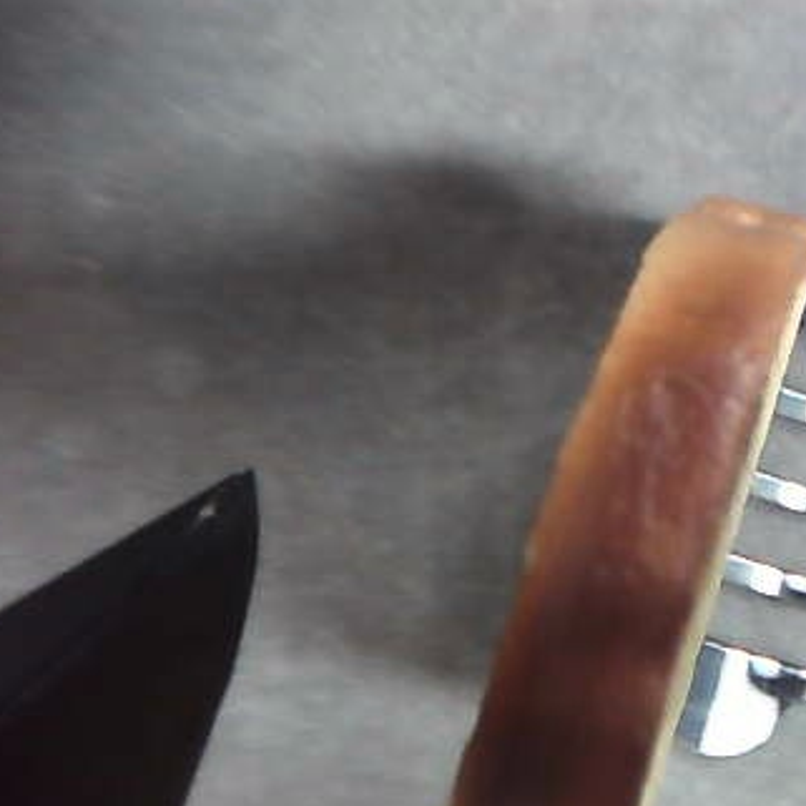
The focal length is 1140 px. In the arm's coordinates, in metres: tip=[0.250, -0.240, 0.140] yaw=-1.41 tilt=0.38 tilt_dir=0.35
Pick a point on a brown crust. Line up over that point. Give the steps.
Brown crust: pixel (621, 551)
Spot straight below the gripper: (582, 518)
Gap right in the picture ≈ 0.005 m
Gap up in the picture ≈ -0.004 m
Picture right, in the arm's axes = (cos(yaw), sin(yaw)) = (cos(-1.41), sin(-1.41)) = (0.160, -0.987)
Picture up, in the arm's axes = (-sin(yaw), cos(yaw)) = (0.987, 0.160)
Move = gap right × picture right + gap up × picture up = 0.005 × (0.160, -0.987) + (-0.004) × (0.987, 0.160) = (-0.003, -0.006) m
Target = tip + move = (0.250, -0.240) + (-0.003, -0.006) = (0.247, -0.246) m
Length of the move = √((-0.003)² + (-0.006)²) = 0.007 m
Already lined up (within 0.02 m)? 0.007 < 0.02, so yes
